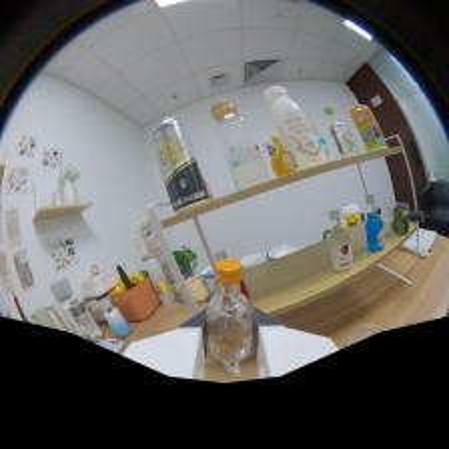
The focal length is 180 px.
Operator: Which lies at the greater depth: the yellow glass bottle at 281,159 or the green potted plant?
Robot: The green potted plant
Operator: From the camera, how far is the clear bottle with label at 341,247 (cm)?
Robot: Roughly 21.8 cm
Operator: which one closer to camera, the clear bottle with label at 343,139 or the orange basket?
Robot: The clear bottle with label
